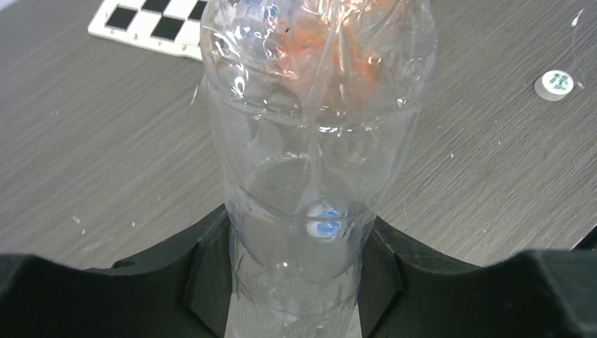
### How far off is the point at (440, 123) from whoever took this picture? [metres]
~0.318 metres

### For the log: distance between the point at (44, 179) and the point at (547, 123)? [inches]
~21.6 inches

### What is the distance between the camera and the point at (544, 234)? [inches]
~10.8 inches

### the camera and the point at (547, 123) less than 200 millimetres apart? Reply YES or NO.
NO

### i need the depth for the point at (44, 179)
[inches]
~13.5 inches

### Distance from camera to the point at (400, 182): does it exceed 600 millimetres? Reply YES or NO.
NO

